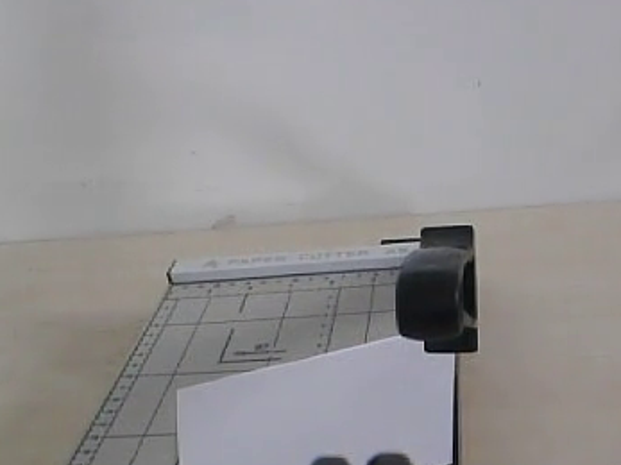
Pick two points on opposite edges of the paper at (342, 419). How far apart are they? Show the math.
Real span ≈ 13.1 cm
Opposite edges: (179, 460), (454, 392)
Span in pixels = sqrt((454 - 179)^2 + (460 - 392)^2) = 283 px
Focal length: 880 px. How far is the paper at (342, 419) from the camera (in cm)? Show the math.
Distance = focal length * real span / span in pixels = 880 * 13.1 / 283 = 40.7 cm
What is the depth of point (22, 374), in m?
0.567
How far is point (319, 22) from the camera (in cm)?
63.0
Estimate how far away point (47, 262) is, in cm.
71.7
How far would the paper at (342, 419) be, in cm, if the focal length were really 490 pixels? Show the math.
Distance = focal length * real span / span in pixels = 490 * 13.1 / 283 = 22.7 cm
